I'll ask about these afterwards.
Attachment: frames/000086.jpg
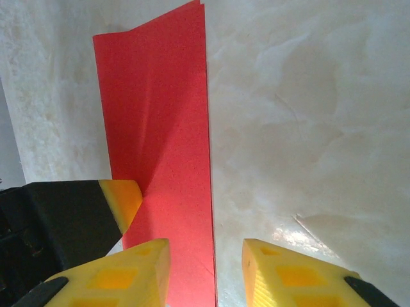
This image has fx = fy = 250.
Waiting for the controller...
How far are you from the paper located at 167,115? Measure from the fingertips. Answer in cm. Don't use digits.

Eight centimetres

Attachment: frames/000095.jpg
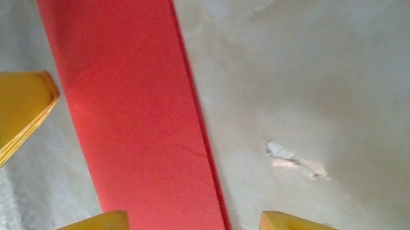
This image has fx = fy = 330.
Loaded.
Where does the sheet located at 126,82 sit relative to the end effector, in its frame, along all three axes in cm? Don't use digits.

Three centimetres left; one centimetre up; seven centimetres forward

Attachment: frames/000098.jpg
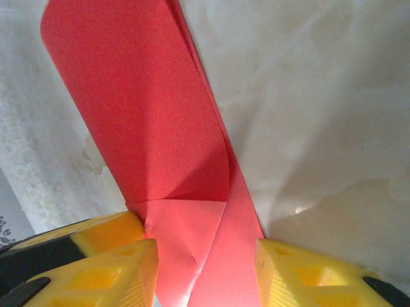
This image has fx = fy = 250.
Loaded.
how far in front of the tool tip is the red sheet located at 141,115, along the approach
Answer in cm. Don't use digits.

Four centimetres

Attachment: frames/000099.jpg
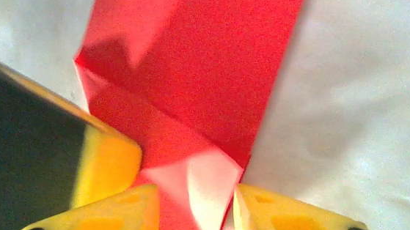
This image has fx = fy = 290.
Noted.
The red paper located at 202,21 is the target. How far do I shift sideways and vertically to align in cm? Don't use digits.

Zero centimetres right; five centimetres up

